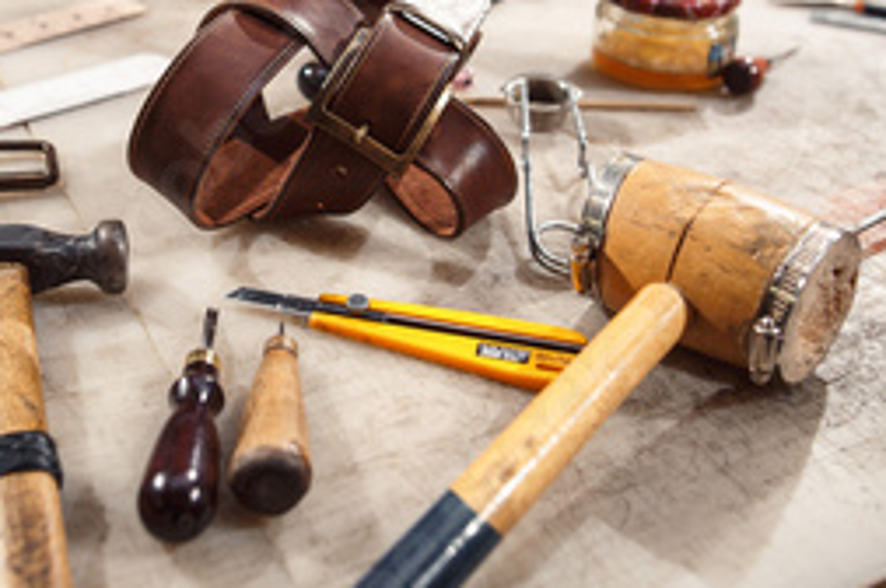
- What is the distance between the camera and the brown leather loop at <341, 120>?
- 63.8 cm
